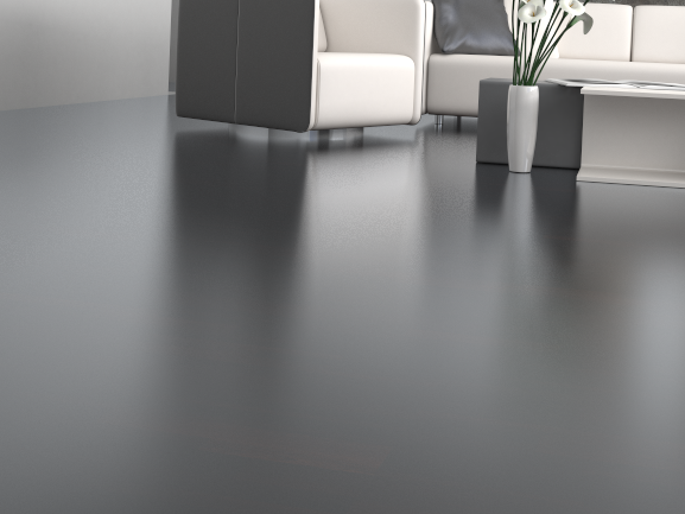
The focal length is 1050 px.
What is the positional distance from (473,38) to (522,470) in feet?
14.9

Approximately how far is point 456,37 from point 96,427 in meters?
4.43

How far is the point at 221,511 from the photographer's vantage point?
1113mm

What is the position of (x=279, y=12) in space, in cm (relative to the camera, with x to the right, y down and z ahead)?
(-27, -103, 437)

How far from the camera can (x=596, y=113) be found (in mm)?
3756

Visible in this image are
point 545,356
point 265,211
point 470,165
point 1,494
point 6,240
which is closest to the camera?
point 1,494

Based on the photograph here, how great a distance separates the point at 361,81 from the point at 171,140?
0.85 m

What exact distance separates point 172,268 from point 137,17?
481 cm

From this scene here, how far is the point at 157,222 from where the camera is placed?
8.50 feet

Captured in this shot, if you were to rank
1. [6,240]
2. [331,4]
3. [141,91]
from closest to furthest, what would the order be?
[6,240] < [331,4] < [141,91]

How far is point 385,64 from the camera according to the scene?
4.63m

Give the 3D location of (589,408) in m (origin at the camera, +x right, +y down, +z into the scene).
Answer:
(0.32, 0.20, 1.40)

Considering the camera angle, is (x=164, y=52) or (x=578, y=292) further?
(x=164, y=52)

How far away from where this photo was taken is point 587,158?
3799 millimetres

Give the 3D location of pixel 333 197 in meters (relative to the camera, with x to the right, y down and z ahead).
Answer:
(-0.03, -0.17, 3.04)

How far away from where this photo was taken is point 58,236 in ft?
7.86

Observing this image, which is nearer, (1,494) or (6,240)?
(1,494)

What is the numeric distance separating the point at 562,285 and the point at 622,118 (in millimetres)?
1853

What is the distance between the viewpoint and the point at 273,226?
259 centimetres

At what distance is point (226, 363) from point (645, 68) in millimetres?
4112

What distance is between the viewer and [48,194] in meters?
2.95

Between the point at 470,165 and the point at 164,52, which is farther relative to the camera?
the point at 164,52

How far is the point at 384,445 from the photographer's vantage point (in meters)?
1.28
